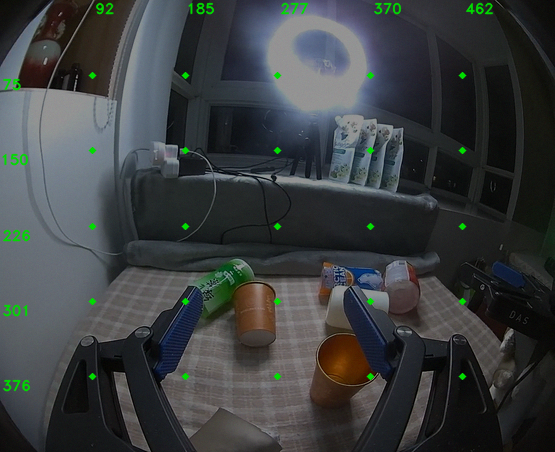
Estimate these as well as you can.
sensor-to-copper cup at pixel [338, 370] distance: 22.8 cm
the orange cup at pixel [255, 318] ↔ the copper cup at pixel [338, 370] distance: 13.4 cm
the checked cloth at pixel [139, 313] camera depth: 29.8 cm
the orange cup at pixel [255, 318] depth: 27.4 cm
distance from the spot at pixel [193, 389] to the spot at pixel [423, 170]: 172.6 cm
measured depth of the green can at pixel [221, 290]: 33.0 cm
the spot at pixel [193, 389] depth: 19.8 cm
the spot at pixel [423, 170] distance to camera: 125.3 cm
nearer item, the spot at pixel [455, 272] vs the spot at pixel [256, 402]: the spot at pixel [256, 402]
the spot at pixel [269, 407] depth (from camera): 19.1 cm
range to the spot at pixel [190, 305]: 9.6 cm
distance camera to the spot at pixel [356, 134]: 56.9 cm
